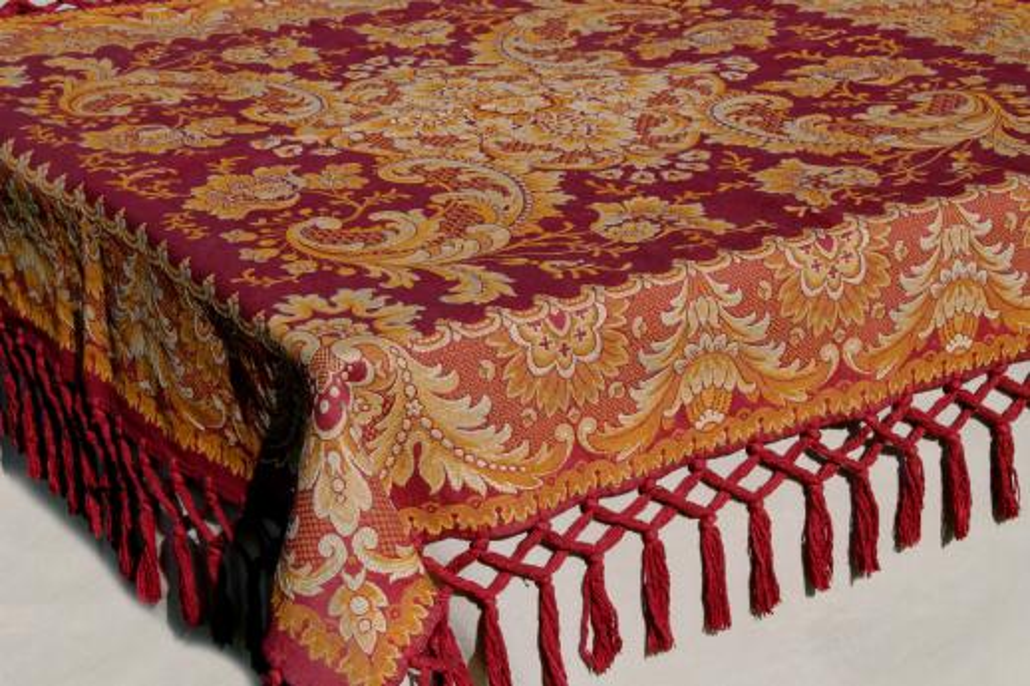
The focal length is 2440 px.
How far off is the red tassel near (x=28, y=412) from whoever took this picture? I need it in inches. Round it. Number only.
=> 85
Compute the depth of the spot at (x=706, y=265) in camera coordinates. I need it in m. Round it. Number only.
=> 1.80
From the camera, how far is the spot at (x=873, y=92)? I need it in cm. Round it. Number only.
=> 225
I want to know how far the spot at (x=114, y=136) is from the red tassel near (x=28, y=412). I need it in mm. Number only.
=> 256
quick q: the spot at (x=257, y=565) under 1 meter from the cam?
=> no
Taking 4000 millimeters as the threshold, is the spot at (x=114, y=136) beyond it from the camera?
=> no
